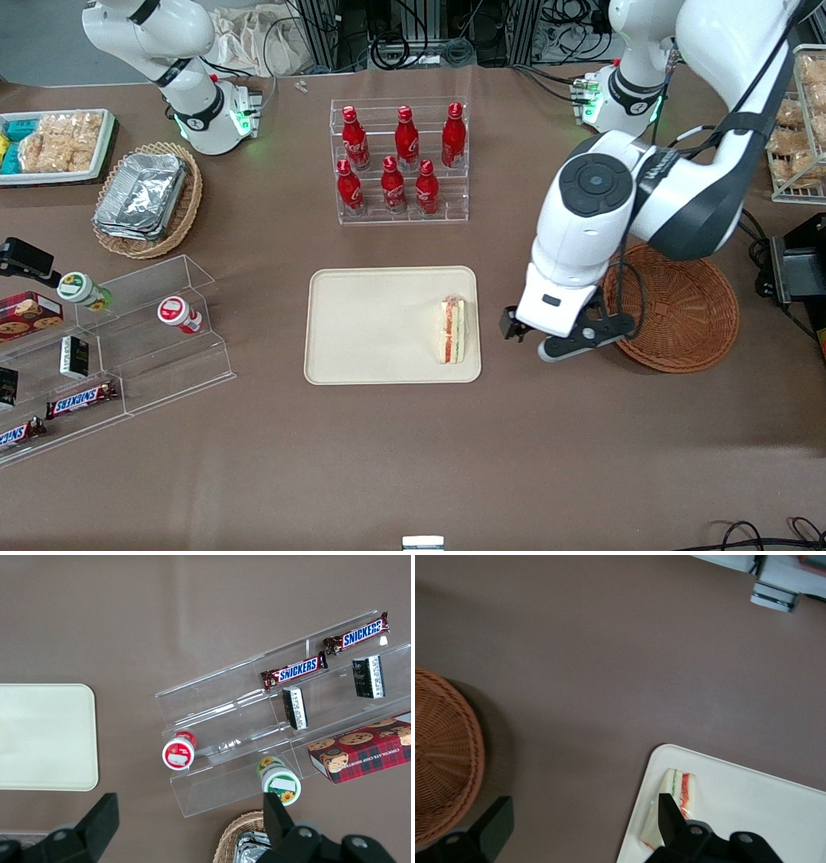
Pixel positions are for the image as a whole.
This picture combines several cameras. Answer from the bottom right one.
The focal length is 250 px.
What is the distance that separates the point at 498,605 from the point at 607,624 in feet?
0.647

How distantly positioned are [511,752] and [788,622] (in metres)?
0.550

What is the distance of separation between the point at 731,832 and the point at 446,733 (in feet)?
1.744

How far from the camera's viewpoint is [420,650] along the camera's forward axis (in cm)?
44.0

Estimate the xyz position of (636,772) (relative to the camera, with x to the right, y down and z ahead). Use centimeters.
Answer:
(2.5, 10.8, 44.4)

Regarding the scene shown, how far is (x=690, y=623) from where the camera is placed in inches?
17.58

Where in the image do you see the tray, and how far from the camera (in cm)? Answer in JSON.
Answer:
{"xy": [749, 805], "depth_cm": 44.5}

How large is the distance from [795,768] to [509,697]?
0.528 m

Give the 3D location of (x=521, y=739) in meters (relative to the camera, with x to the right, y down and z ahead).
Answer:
(-0.178, 0.048, 0.441)

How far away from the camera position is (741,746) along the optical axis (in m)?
0.446

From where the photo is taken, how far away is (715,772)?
0.444 m

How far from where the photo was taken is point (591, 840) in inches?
17.41

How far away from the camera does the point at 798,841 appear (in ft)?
1.455

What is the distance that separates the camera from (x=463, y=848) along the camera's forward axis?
0.093m

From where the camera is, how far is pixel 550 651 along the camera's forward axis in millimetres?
444
